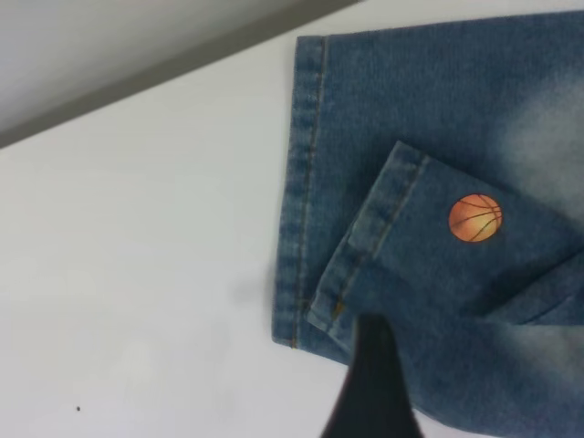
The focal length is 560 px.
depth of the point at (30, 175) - 33 cm
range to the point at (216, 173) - 31 cm
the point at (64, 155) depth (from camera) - 33 cm
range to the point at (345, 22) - 30 cm
